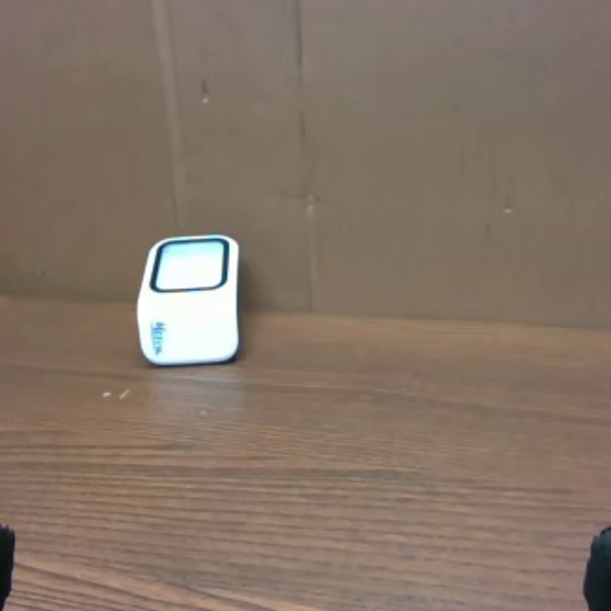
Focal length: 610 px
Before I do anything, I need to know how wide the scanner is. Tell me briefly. Around 92 mm, I'd say.
